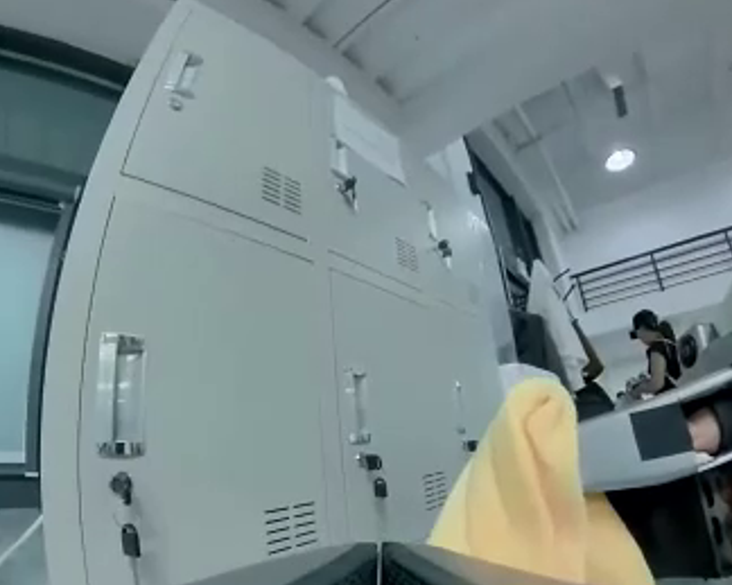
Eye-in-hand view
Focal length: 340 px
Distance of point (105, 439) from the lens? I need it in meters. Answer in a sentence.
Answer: Point (105, 439) lies at roughly 0.231 metres from the camera.
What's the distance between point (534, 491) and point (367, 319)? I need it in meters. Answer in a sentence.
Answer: Point (367, 319) lies at a distance from point (534, 491) of about 0.437 metres.
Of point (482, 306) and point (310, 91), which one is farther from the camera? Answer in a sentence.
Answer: As for point (310, 91) and point (482, 306), the farther away is point (482, 306).
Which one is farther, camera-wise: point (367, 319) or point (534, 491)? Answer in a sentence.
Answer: Given point (367, 319) and point (534, 491), the farther one from the lens is point (367, 319).
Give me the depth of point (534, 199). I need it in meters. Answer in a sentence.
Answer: Measured from the camera, point (534, 199) is 5.478 metres away.
